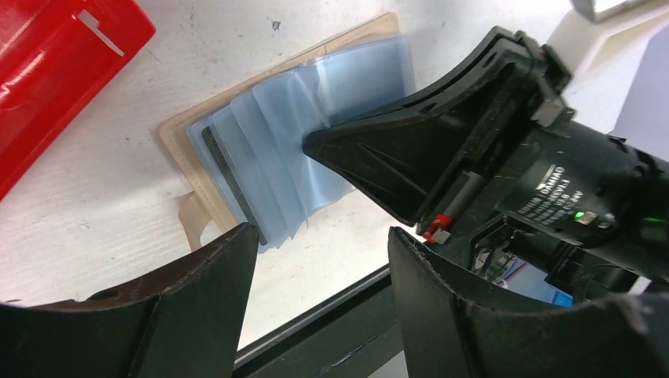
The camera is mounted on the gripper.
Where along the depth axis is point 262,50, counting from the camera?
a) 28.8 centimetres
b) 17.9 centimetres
b) 17.9 centimetres
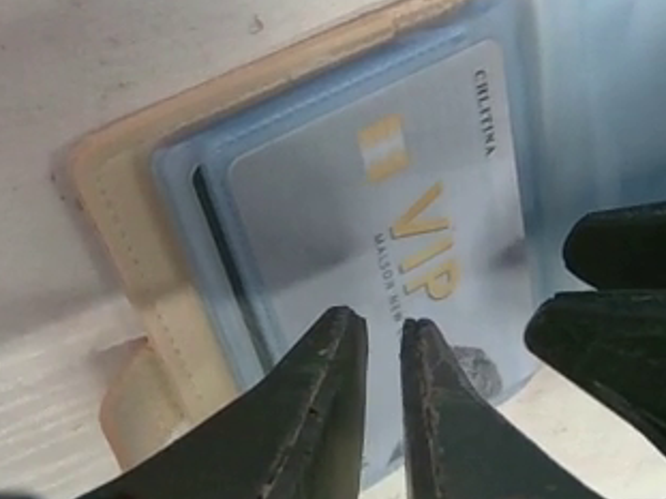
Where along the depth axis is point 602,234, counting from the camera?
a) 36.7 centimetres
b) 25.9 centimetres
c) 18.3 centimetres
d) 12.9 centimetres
c) 18.3 centimetres
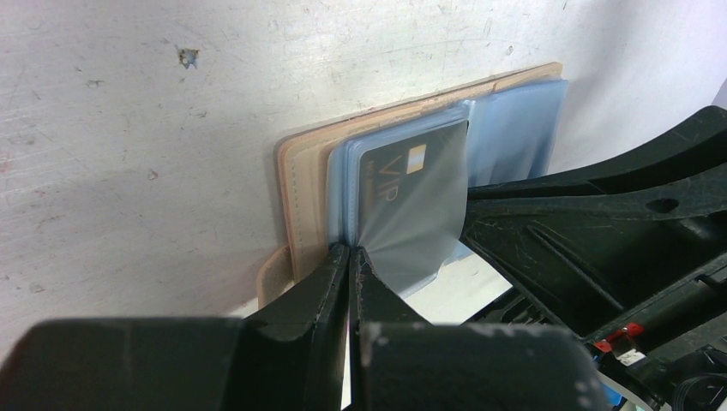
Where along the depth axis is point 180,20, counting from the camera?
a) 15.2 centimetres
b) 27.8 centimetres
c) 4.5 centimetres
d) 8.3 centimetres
d) 8.3 centimetres
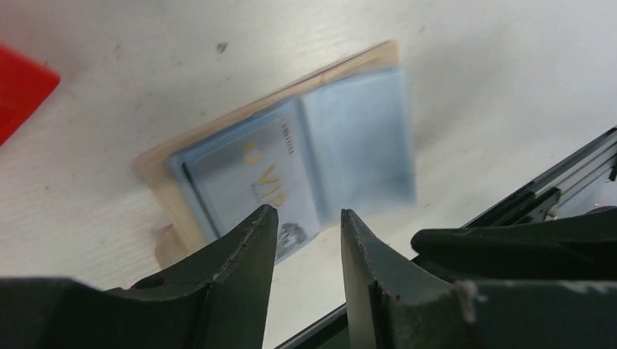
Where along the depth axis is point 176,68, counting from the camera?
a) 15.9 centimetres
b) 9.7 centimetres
a) 15.9 centimetres
